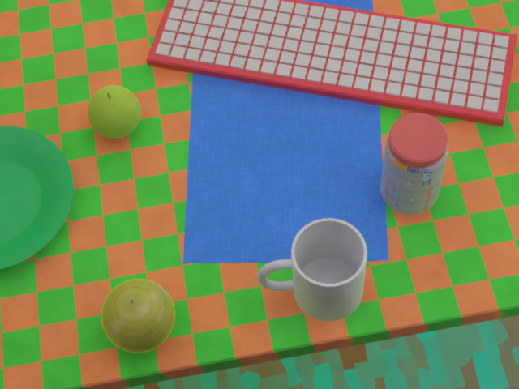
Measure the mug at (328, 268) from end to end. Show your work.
True span ≈ 8.8 cm
Edges: (292, 246), (362, 290)
Apparent span = √((362 − 292)² + (290 − 246)²) = 83 px
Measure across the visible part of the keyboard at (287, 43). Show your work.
True span ≈ 43.2 cm
Edges: (160, 22), (509, 80)
Apparent span = √((509 − 160)² + (80 − 22)²) = 354 px
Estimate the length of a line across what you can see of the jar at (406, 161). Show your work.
True span ≈ 6.4 cm
Edges: (384, 157), (444, 170)
Apparent span = √((444 − 384)² + (170 − 157)²) = 61 px
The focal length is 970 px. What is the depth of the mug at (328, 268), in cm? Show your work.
Distance from the camera = focal length × true span ÷ apparent span = 970 × 8.8 ÷ 83 = 102.8 cm
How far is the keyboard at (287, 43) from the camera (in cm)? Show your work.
Distance from the camera = focal length × true span ÷ apparent span = 970 × 43.2 ÷ 354 = 118.4 cm
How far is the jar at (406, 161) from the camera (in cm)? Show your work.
Distance from the camera = focal length × true span ÷ apparent span = 970 × 6.4 ÷ 61 = 101.8 cm
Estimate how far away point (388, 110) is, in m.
1.147
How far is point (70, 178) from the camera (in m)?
1.103
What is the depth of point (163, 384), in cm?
168.9
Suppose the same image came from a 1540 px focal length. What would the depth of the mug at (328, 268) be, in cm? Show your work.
Distance from the camera = focal length × true span ÷ apparent span = 1540 × 8.8 ÷ 83 = 163.3 cm
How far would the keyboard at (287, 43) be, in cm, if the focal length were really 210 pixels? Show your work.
Distance from the camera = focal length × true span ÷ apparent span = 210 × 43.2 ÷ 354 = 25.6 cm
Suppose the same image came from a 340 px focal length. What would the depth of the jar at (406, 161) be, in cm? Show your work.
Distance from the camera = focal length × true span ÷ apparent span = 340 × 6.4 ÷ 61 = 35.7 cm
